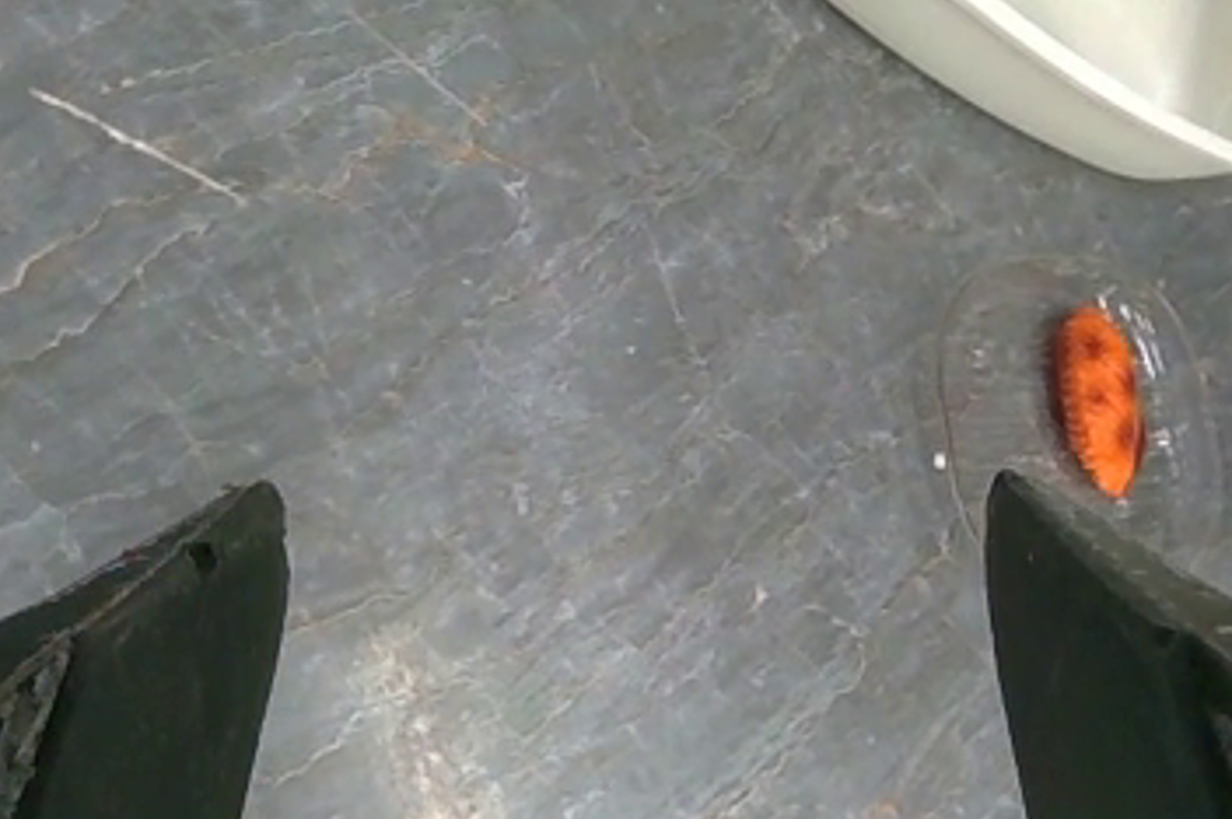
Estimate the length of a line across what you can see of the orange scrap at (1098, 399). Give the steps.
True size ≈ 7.5 cm
Opposite edges: (1088, 306), (1108, 490)
Apparent size = √((1108 − 1088)² + (490 − 306)²) = 185 px
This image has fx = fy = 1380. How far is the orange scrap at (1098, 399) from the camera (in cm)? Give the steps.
Distance = focal length × true size / apparent size = 1380 × 7.5 / 185 = 55.9 cm
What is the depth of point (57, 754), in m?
0.091
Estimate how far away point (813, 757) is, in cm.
47.6
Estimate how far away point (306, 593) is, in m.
0.410
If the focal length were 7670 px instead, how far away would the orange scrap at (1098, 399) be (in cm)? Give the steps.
Distance = focal length × true size / apparent size = 7670 × 7.5 / 185 = 310.9 cm
